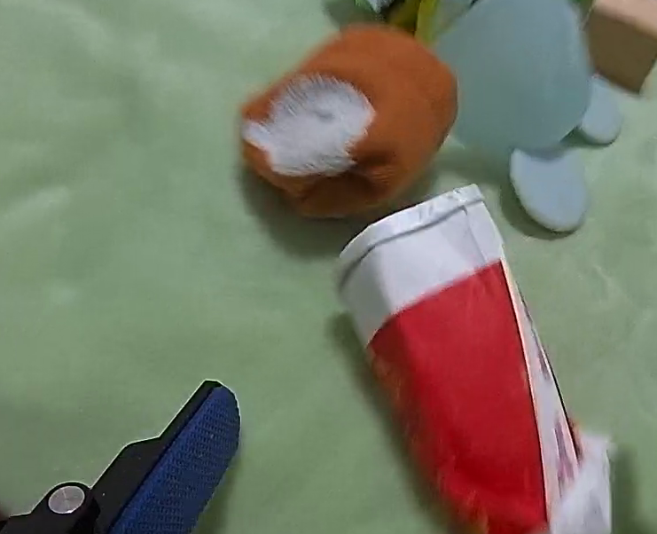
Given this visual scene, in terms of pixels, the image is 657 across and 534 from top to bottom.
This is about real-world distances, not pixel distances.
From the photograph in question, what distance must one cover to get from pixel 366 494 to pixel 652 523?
72 millimetres

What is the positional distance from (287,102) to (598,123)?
11.4 cm

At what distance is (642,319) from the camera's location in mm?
136

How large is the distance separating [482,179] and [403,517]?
101 millimetres

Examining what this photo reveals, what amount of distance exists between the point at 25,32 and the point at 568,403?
0.845 feet

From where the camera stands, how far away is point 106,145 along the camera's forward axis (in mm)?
169

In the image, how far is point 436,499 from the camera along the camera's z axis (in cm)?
11.6

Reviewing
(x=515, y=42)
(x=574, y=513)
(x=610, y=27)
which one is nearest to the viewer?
(x=574, y=513)

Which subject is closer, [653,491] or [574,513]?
[574,513]

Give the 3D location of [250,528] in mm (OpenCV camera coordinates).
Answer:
(-21, 60, 116)

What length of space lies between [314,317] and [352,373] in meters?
0.02

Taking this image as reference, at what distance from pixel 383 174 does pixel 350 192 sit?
10mm

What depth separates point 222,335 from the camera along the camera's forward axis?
13.8 cm

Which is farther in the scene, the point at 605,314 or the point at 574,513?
the point at 605,314

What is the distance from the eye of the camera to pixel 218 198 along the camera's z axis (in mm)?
157

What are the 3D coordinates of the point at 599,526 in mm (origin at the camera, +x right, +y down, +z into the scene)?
(51, 54, 91)

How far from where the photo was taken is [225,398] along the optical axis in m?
0.12

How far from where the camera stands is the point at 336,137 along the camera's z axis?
12.4 cm

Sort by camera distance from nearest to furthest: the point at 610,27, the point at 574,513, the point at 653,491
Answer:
1. the point at 574,513
2. the point at 653,491
3. the point at 610,27

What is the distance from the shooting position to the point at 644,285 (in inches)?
5.58

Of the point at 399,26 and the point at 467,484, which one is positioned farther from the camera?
the point at 399,26

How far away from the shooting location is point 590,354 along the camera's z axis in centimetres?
13.1

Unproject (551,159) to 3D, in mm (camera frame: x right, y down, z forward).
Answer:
(66, -33, 152)
